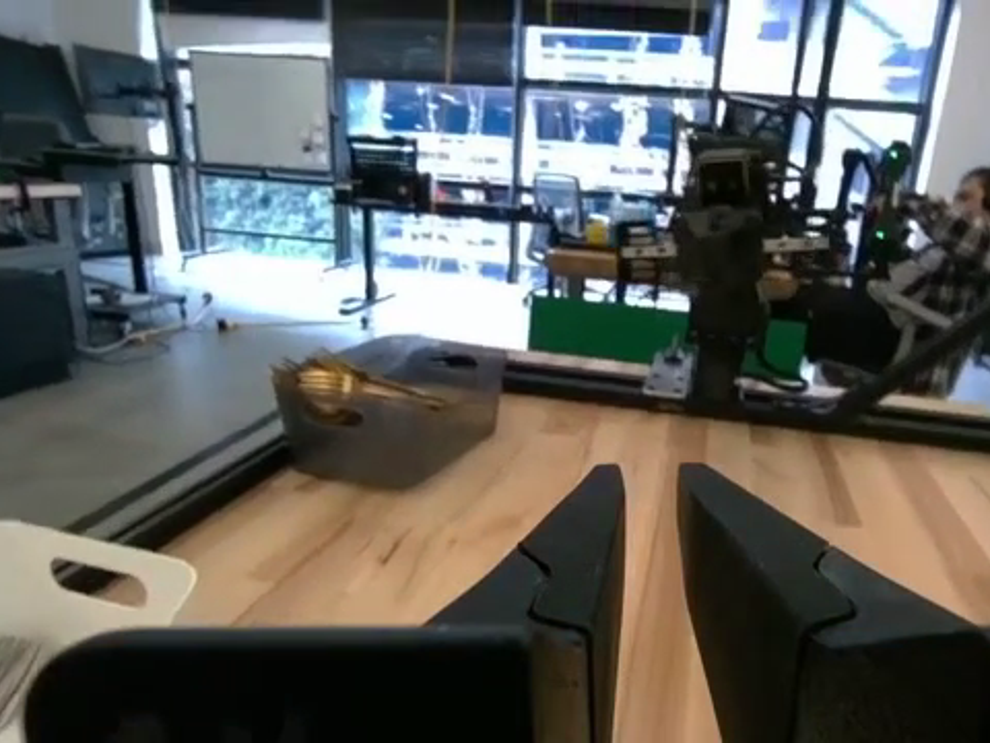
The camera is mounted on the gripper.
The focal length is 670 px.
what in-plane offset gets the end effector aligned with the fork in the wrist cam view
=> left by 28.7 cm, then down by 18.4 cm
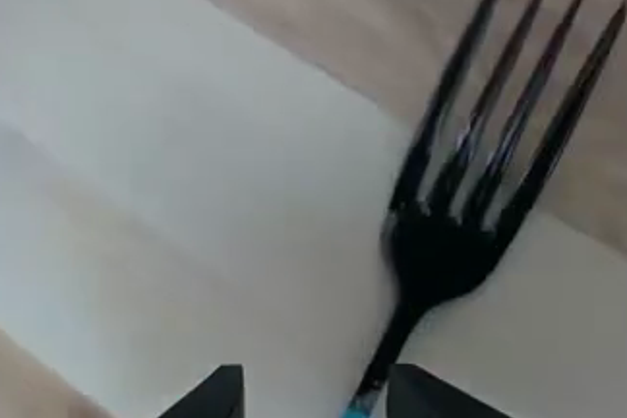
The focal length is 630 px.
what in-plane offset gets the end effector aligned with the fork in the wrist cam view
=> right by 2.5 cm, then up by 2.5 cm
